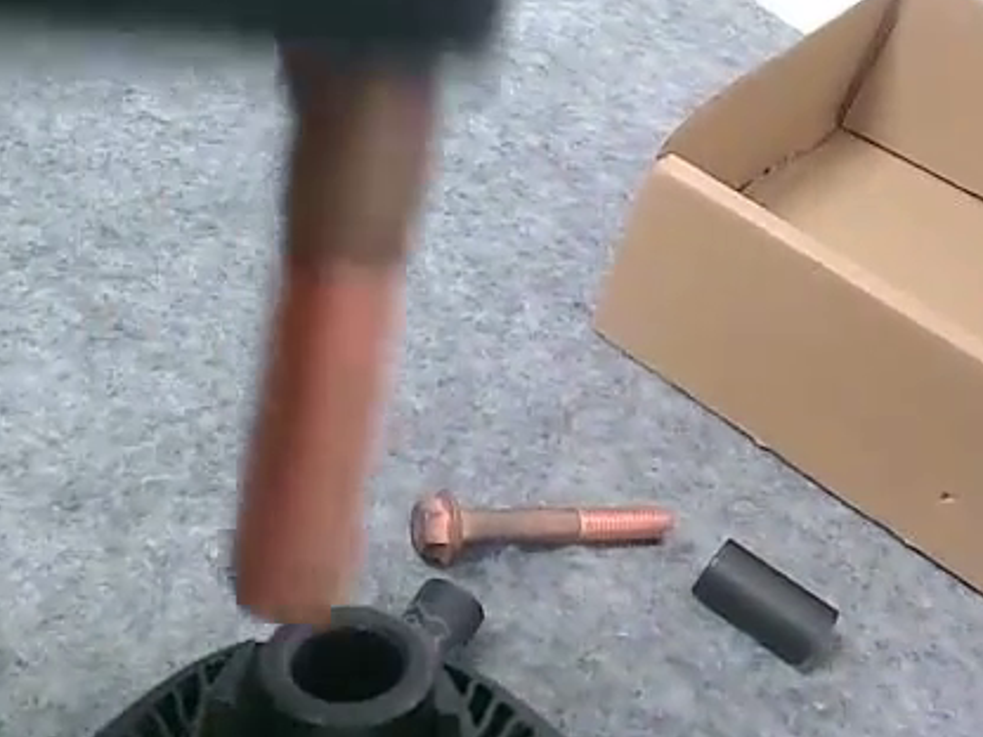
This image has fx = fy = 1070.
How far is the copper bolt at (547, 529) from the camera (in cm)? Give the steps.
Actual span ~ 7.4 cm
Edges: (409, 529), (669, 529)
Apparent span = 669 - 409 = 260 px
Distance from the camera = focal length * actual span / apparent span = 1070 * 7.4 / 260 = 30.5 cm
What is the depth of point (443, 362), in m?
0.331
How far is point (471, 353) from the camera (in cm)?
33.5
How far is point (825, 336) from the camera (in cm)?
29.1
